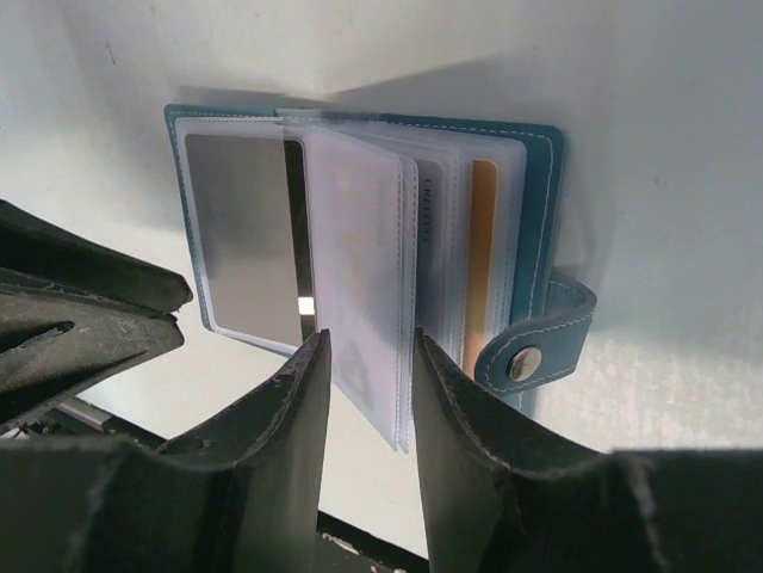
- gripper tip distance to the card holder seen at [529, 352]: 4.5 centimetres
